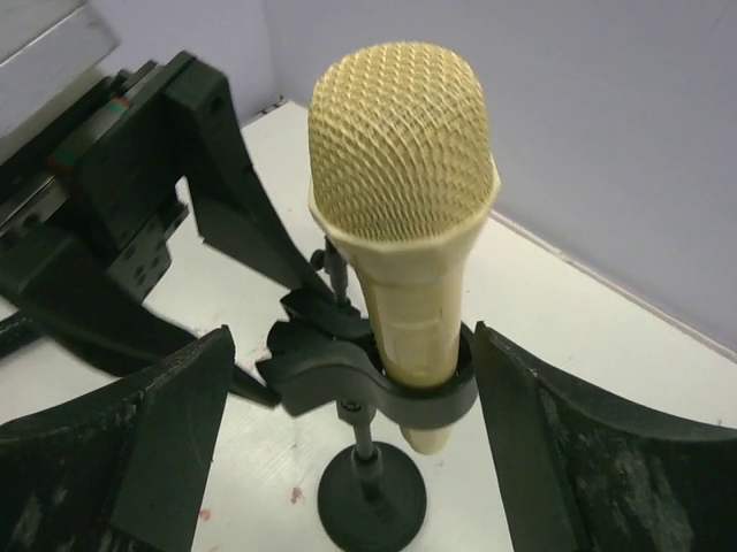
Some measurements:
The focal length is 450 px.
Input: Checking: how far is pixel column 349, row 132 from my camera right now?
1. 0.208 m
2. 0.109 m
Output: 2
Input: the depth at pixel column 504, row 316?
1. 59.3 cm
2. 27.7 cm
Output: 1
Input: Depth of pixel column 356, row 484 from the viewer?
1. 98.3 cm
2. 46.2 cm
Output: 2
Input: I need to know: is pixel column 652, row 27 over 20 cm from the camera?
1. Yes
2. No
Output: 1
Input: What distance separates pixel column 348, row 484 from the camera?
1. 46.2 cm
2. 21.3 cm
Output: 1
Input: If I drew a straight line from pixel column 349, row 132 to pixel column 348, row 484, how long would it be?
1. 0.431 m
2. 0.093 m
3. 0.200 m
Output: 1
